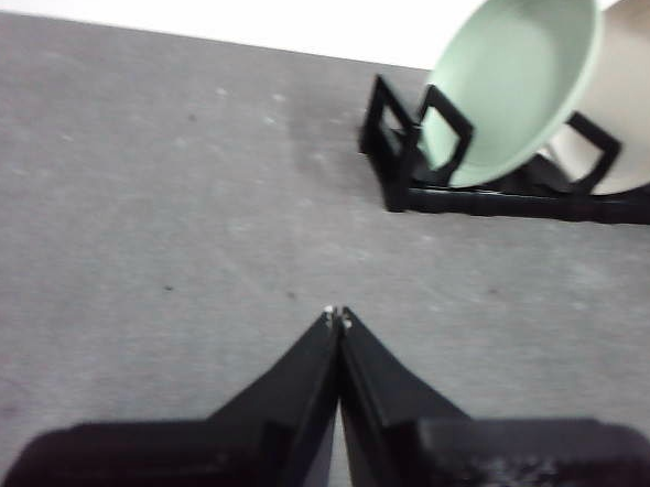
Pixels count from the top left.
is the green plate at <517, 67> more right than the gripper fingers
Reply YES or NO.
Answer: YES
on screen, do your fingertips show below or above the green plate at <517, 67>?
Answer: below
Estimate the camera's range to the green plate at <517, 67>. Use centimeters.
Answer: 44
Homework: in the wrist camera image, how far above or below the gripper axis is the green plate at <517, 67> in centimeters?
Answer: up 5
